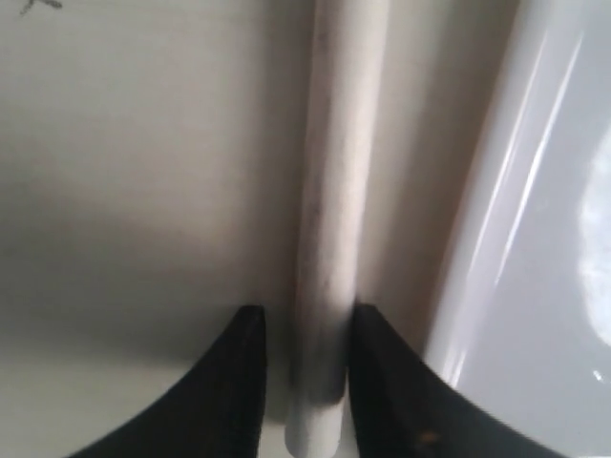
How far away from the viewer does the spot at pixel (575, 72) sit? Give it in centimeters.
Approximately 11.2 centimetres

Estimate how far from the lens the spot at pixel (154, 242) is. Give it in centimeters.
Approximately 11.5 centimetres

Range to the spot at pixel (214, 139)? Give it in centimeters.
Approximately 10.9 centimetres

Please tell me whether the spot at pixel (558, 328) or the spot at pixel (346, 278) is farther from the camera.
The spot at pixel (558, 328)

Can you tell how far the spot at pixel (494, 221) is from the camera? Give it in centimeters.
Approximately 11.8 centimetres

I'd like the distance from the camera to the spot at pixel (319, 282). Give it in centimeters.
Approximately 10.7 centimetres

